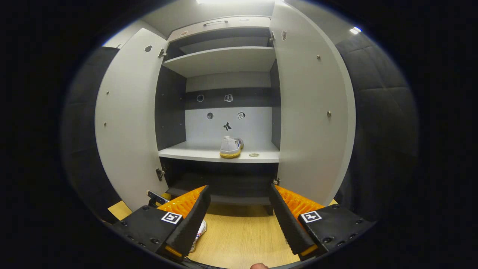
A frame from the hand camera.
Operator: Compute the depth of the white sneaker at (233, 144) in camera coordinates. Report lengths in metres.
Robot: ~0.371 m
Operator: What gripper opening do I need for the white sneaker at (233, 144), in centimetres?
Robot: ~6.3 cm
